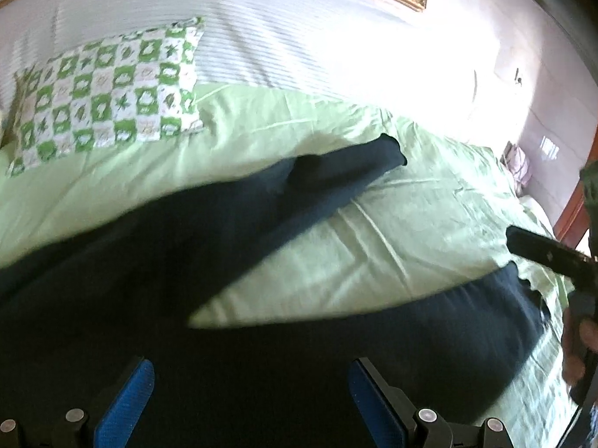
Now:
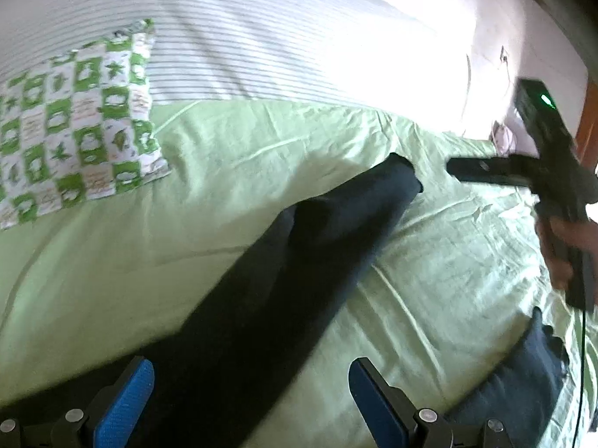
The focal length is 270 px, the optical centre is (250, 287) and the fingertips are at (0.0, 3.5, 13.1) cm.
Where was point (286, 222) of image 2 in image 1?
[286, 166]
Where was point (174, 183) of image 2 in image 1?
[206, 136]
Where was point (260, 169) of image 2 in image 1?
[273, 135]
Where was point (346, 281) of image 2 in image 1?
[327, 206]
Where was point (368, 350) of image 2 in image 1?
[341, 247]
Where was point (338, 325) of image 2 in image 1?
[318, 230]
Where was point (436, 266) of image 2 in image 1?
[409, 210]
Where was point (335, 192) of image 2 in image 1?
[329, 153]
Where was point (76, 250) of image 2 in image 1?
[119, 174]
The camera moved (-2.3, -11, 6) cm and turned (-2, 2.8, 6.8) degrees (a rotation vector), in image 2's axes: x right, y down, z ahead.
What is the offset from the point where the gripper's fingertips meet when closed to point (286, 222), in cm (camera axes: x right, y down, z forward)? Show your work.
Match in image 1: (286, 166)
Lens distortion: too large to triangulate
Depth: about 26.0 cm
Right of the camera: about 3.6 cm
Down from the camera: about -6.4 cm
Offset = (right, down, depth) - fingertips = (3.6, -6.4, 26.0) - (0.0, 3.5, 13.1) = (3.6, -9.9, 12.9) cm
Between the fingers? no
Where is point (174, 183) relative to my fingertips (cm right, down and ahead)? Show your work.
Match in image 1: (206, 136)
Lens distortion: too large to triangulate
Depth: about 28.6 cm
Right of the camera: about -8.7 cm
Down from the camera: about -12.0 cm
Offset = (right, down, depth) - fingertips = (-8.7, -12.0, 28.6) - (0.0, 3.5, 13.1) = (-8.7, -15.5, 15.5) cm
Between the fingers? no
